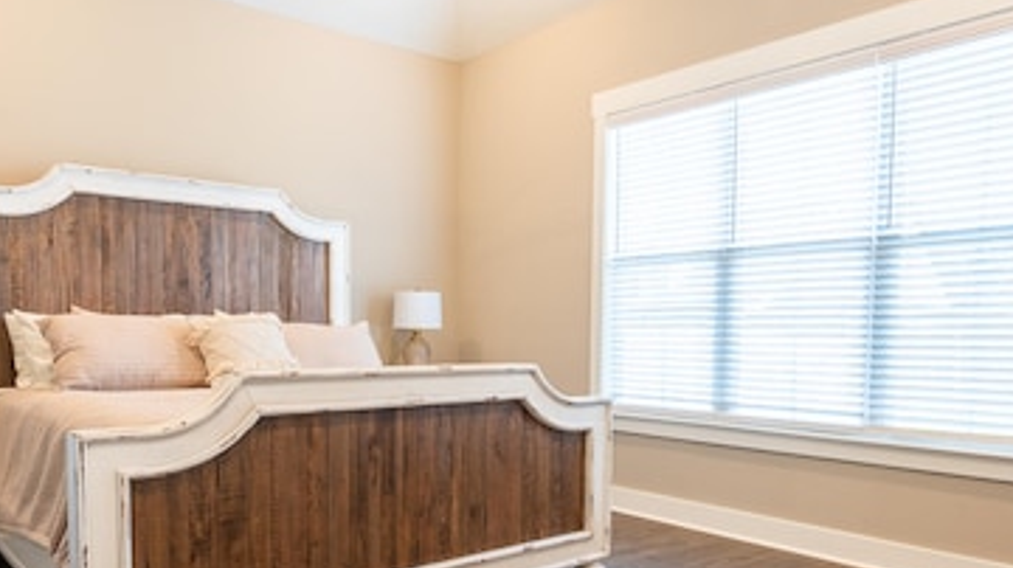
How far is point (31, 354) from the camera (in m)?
3.459
